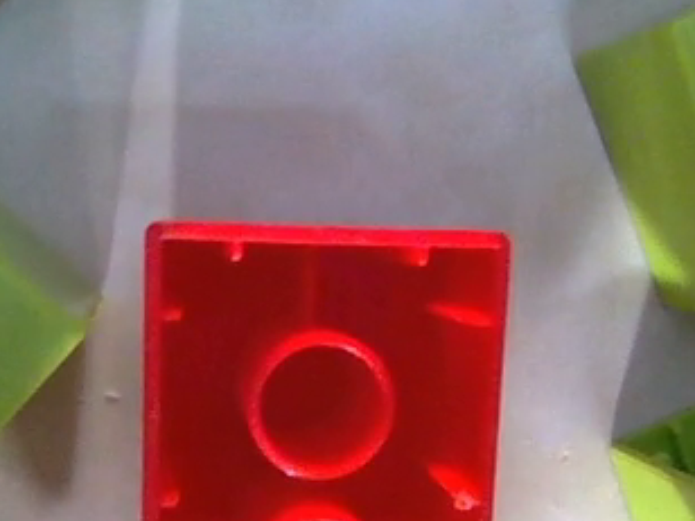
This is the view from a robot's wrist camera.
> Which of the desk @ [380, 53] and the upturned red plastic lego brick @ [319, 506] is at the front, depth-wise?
upturned red plastic lego brick
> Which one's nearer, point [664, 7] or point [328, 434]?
point [328, 434]
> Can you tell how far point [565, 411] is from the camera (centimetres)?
10.8
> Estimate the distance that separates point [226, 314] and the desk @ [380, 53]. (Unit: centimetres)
3.9
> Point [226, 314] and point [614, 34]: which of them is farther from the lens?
point [614, 34]
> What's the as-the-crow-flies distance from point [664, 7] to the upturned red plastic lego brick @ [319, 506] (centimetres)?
7.0
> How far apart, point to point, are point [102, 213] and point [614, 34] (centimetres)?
6.2
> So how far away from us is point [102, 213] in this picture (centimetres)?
9.5
